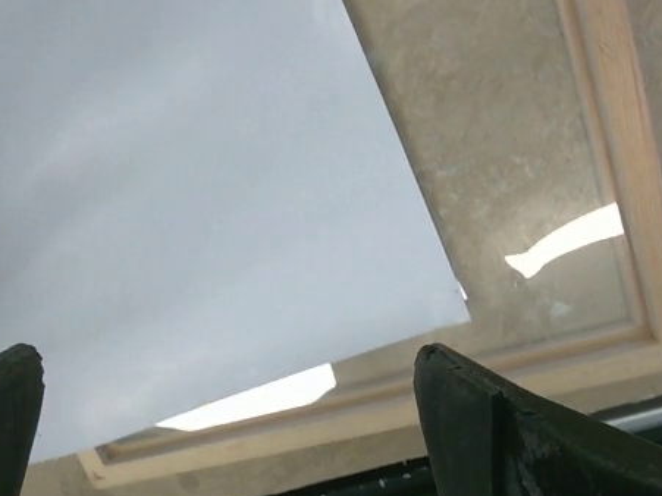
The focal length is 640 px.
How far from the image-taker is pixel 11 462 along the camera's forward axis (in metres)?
0.116

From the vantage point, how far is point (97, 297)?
1.153 ft

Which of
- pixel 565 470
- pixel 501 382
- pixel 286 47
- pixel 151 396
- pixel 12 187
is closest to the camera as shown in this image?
pixel 565 470

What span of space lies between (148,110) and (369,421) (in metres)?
0.199

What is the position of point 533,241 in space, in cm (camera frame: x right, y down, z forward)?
(9.4, -0.3, 32.0)

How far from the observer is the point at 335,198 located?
0.323m

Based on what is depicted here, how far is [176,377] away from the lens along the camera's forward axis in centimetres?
36.1

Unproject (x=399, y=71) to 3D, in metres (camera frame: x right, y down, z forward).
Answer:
(0.030, -0.080, 0.302)

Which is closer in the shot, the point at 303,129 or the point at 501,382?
the point at 501,382

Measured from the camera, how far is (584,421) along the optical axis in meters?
0.102

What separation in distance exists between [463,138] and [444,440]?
0.659 ft

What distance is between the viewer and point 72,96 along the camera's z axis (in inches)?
12.54

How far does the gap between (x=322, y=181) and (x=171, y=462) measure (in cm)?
19.0

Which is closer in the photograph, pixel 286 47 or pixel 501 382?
pixel 501 382

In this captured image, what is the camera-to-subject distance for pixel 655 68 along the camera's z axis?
293mm

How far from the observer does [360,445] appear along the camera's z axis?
365 millimetres

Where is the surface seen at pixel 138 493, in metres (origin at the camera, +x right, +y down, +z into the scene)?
(-0.126, 0.161, 0.395)

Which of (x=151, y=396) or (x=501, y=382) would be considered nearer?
(x=501, y=382)

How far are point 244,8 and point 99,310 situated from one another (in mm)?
182

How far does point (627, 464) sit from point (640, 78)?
0.765 feet

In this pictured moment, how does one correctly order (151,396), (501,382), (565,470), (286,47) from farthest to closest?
1. (151,396)
2. (286,47)
3. (501,382)
4. (565,470)

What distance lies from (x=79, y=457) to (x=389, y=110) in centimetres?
28.3

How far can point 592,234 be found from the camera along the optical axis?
316mm
